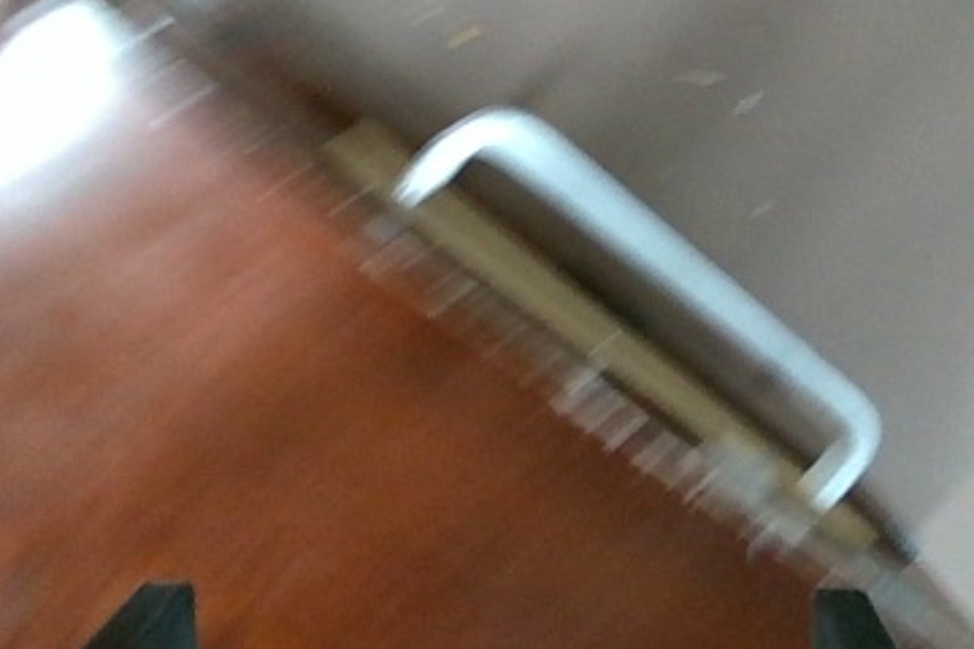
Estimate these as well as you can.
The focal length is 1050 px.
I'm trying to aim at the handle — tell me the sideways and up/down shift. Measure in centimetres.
1.0 cm to the left and 7.3 cm up.
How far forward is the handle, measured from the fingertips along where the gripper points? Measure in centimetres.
Something like 13.6 cm.
